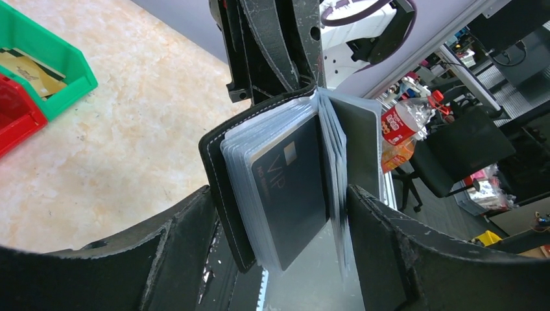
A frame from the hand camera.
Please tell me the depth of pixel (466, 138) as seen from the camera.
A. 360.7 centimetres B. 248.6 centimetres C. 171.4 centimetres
B
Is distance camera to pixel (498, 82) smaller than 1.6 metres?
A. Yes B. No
B
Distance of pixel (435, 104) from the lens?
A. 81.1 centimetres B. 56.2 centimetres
A
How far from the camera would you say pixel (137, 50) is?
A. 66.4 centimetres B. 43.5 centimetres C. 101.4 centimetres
A
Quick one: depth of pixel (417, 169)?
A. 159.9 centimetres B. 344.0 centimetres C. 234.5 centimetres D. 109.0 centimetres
C
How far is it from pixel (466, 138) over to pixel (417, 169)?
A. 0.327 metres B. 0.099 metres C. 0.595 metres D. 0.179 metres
C
